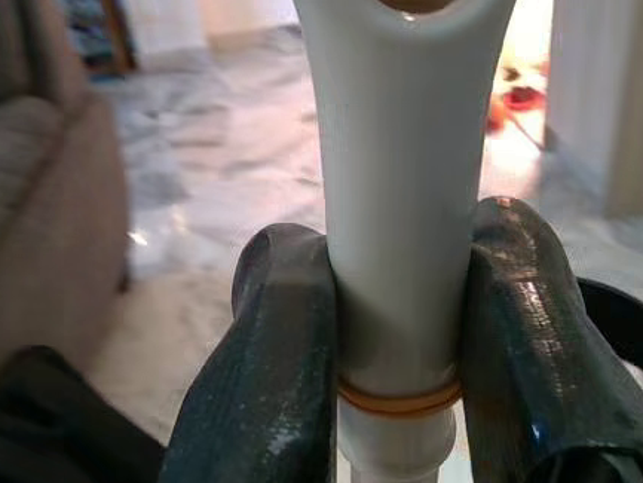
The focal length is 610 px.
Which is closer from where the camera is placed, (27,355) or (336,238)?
(336,238)

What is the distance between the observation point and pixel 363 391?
9.1cm

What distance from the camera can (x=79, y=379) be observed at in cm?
86.9

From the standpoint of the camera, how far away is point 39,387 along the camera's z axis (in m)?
0.841

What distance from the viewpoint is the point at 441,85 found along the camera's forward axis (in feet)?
0.211

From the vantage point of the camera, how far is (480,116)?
0.071 metres

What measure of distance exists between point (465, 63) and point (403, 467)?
7.2cm

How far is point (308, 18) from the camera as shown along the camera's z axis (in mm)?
65

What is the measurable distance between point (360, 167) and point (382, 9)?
0.062 ft

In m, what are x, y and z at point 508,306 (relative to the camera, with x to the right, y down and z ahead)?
(0.023, 0.008, 0.074)

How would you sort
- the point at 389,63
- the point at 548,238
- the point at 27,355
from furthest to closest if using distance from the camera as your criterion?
the point at 27,355
the point at 548,238
the point at 389,63

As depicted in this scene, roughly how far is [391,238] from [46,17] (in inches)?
45.98

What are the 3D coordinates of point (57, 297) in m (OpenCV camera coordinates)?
(-0.404, 0.086, 0.957)

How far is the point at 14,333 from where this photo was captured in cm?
87.7

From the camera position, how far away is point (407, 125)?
67 mm

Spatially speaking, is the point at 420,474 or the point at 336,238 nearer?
the point at 336,238

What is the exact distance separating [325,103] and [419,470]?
71 millimetres

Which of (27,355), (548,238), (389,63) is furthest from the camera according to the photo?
(27,355)

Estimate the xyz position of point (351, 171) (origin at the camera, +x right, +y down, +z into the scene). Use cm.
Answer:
(0.4, -0.9, 7.3)

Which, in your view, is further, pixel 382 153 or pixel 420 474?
pixel 420 474

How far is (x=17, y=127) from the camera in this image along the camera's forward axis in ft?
3.138

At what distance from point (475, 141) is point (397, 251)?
17mm
